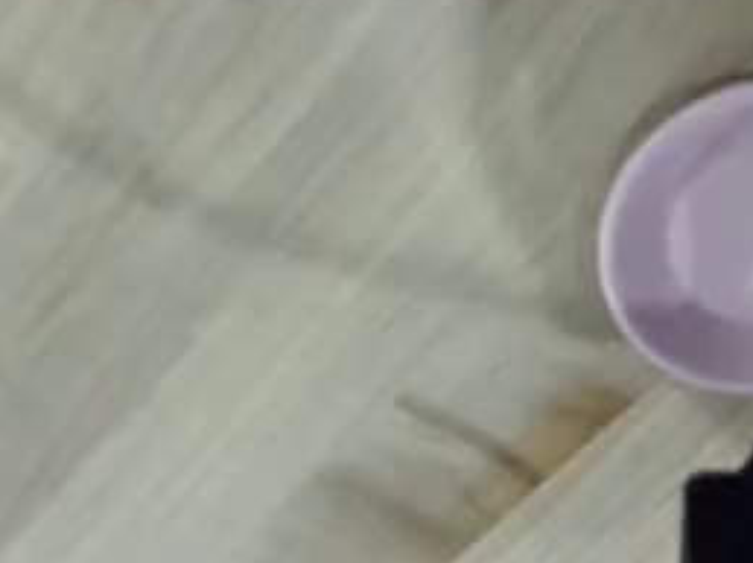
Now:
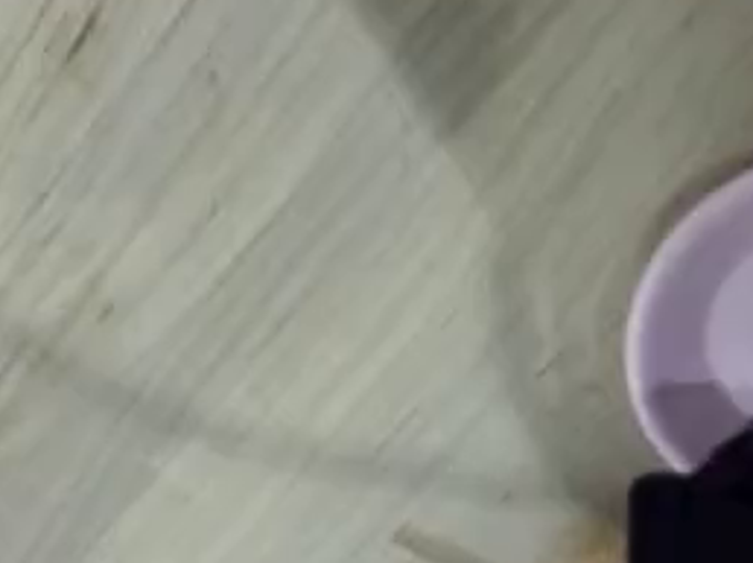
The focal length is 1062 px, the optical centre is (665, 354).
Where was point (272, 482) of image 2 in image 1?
[294, 350]
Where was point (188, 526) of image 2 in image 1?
[220, 386]
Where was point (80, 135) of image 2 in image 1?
[138, 45]
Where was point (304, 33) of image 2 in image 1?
out of view
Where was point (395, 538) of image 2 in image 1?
[397, 402]
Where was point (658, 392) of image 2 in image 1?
[625, 281]
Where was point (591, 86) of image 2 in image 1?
[574, 17]
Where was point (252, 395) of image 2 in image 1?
[278, 274]
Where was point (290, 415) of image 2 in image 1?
[310, 293]
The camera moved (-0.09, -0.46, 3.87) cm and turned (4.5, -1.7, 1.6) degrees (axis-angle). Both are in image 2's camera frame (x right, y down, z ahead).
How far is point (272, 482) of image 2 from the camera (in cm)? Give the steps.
Same point in image 1: (294, 350)
Lens distortion: small
Without the rotation = (294, 350) rotated by (-4.5, 1.7, -1.6) degrees = (329, 443)
Shift in x = 329 - 272 = 57 px
Pixels from centre = 329 - 665 = -336 px
Depth = (focal length * move right - pixels from centre * move ahead) / shift = (1062 * (-0.09) - (-336) * 3.87) / 57 = (-95.58 - (-1300.32)) / 57 = 1204.74 / 57 = 21.1 cm
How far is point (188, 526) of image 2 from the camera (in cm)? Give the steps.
Same point in image 1: (220, 386)
Lens distortion: small
Without the rotation = (220, 386) rotated by (-4.5, 1.7, -1.6) degrees = (256, 481)
Shift in x = 256 - 188 = 68 px
Pixels from centre = 256 - 665 = -409 px
Depth = (focal length * move right - pixels from centre * move ahead) / shift = (1062 * (-0.09) - (-409) * 3.87) / 68 = (-95.58 - (-1582.83)) / 68 = 1487.25 / 68 = 21.9 cm
